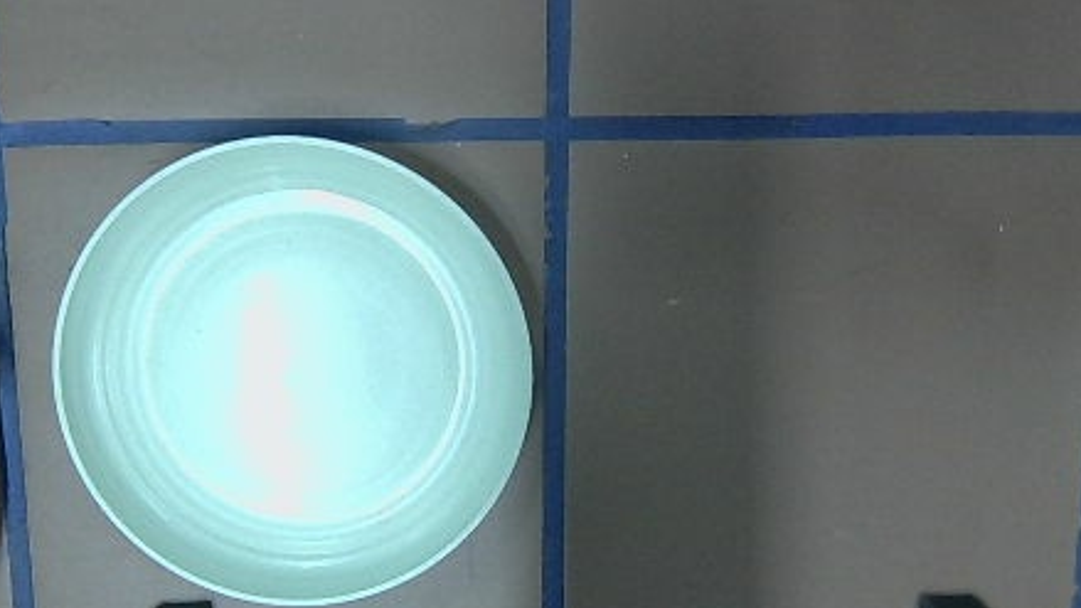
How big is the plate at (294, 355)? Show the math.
Real size: about 19.9 cm
Edge pixels: (52, 371), (530, 371)
Size in pixels = 530 - 52 = 478 px
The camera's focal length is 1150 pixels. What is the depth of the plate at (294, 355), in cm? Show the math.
Depth = focal length * real size / size in pixels = 1150 * 19.9 / 478 = 47.9 cm
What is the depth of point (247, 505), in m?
0.51
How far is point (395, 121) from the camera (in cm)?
48.3
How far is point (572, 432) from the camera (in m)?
0.51
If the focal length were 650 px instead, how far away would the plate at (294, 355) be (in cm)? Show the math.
Depth = focal length * real size / size in pixels = 650 * 19.9 / 478 = 27.1 cm
